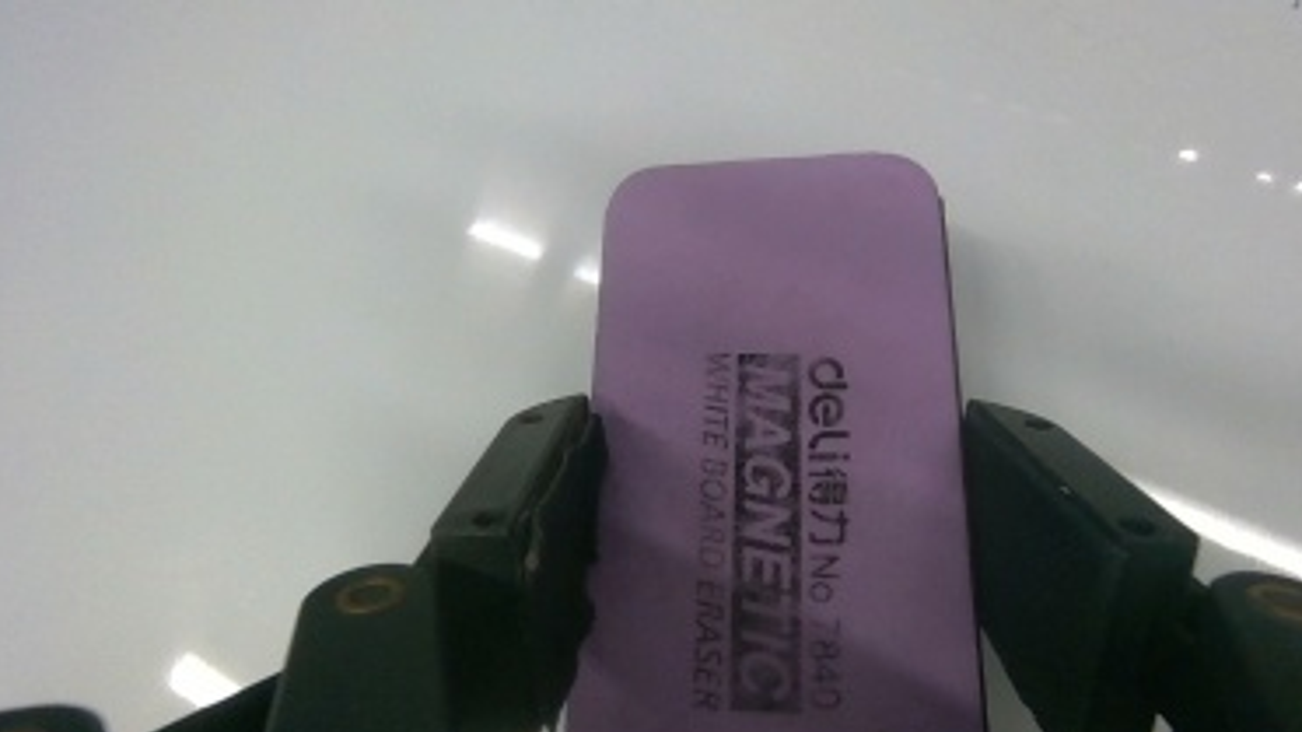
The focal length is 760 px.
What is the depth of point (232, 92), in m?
0.170
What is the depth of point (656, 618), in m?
0.084
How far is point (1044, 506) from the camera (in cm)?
7.2
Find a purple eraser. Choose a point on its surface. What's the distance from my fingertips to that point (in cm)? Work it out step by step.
Where the fingertips would meet: at (759, 464), depth: about 11.2 cm
Purple eraser: at (775, 716), depth: about 8.0 cm
Ahead = object depth - fingertip depth = 8.0 - 11.2 = -3.2 cm
Right of the fingertips: about -0.1 cm
Down from the fingertips: about 2.5 cm
Distance = sqrt(ahead^2 + right^2 + down^2) = sqrt((-3.2)^2 + (-0.1)^2 + 2.5^2) = 4.1 cm
